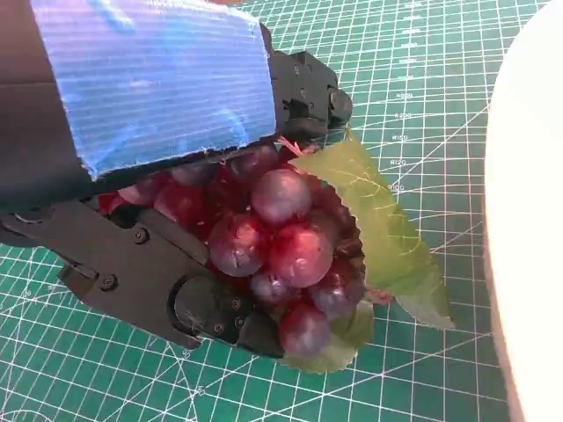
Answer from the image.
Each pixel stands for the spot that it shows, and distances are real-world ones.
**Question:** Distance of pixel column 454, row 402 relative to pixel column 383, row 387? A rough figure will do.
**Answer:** Around 22 mm.

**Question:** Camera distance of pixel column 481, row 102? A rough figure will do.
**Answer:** Around 176 mm.

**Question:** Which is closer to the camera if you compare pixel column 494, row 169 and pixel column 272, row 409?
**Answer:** Pixel column 494, row 169.

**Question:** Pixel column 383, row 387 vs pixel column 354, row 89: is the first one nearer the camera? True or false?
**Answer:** True.

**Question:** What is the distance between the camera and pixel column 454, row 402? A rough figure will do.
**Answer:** Around 109 mm.

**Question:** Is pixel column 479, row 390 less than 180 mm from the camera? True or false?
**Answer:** True.

